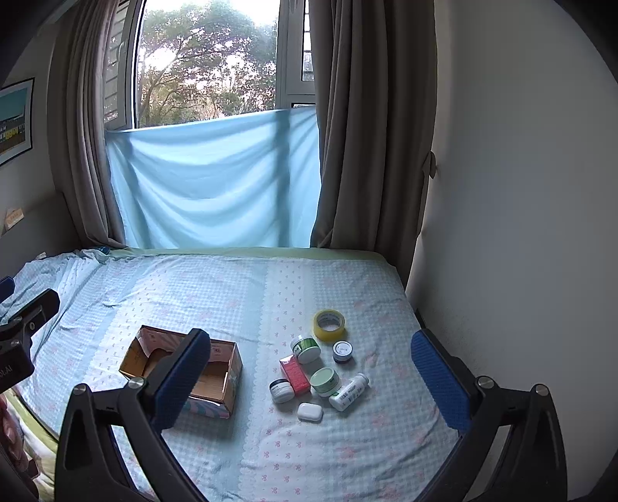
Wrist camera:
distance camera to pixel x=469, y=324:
0.61 metres
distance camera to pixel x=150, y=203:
1.11 metres
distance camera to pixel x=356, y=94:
0.67 metres
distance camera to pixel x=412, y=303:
1.04 metres
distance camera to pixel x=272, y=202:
1.15 metres
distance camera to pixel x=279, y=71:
0.80 metres
